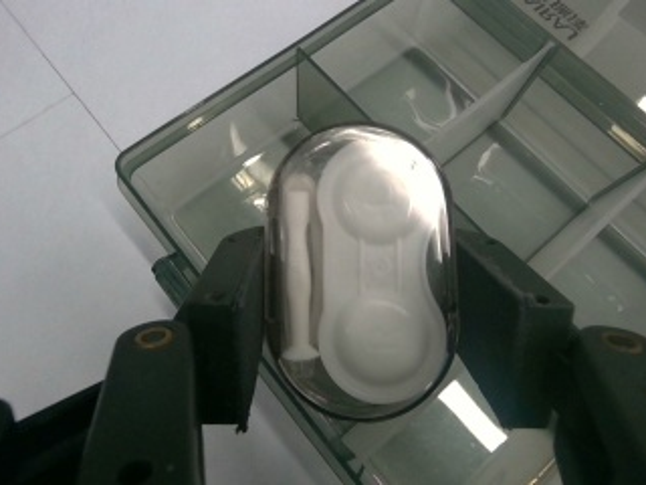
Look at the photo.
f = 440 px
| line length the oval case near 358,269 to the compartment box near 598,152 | 14 cm. |
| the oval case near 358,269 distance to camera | 8 cm. |
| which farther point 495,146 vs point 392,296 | Point 495,146. |
